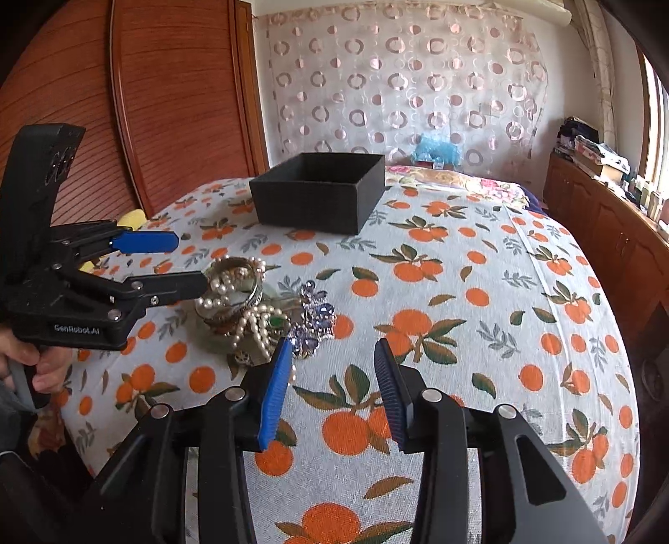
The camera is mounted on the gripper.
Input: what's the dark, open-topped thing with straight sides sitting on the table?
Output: an empty-looking black box
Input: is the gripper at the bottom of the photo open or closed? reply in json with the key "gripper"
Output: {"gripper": "open"}
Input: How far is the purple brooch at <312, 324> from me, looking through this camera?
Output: 15.9 centimeters
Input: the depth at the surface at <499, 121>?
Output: 134.2 centimeters
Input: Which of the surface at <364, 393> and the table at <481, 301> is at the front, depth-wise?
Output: the surface at <364, 393>
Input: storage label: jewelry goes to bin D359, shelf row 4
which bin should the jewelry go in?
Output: the jewelry should go in bin D359.
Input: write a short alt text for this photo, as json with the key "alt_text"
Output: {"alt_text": "a gripper reaching toward a pile of jewelry and a black box on a table with an orange-patterned cloth"}
